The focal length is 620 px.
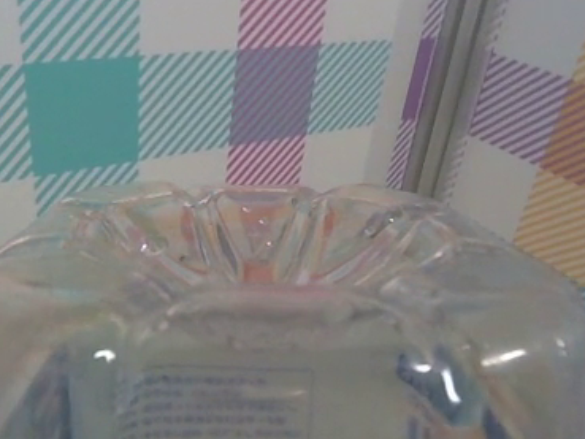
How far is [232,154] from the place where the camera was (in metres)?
0.573

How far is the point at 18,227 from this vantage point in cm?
48.0

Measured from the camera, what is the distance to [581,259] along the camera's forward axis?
0.612 meters

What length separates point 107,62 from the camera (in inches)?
18.24

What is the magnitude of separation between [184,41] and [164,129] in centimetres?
7.3

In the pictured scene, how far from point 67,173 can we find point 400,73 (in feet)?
1.157

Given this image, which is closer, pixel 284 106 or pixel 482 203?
pixel 284 106

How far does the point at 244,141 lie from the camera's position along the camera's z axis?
22.63 inches

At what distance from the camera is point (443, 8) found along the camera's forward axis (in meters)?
0.644

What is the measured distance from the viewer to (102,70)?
463mm

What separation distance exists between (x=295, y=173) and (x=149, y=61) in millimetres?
202

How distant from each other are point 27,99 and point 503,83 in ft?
1.488

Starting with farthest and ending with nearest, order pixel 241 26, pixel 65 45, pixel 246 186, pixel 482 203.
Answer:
pixel 482 203 → pixel 246 186 → pixel 241 26 → pixel 65 45

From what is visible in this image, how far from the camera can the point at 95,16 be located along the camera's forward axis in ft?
1.454

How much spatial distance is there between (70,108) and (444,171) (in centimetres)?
41.8

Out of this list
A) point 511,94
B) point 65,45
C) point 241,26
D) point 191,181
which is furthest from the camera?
point 511,94

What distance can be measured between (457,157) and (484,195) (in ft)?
0.169

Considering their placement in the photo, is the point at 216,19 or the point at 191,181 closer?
the point at 216,19

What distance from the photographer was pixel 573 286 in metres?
0.621

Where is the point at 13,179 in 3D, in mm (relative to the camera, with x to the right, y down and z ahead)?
(-211, -30, 459)

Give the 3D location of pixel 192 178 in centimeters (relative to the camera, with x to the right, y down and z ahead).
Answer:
(-9.0, -3.7, 55.9)

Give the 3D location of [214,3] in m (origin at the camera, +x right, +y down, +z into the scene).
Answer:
(-0.062, -0.169, 0.494)

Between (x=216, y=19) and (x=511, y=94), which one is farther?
(x=511, y=94)
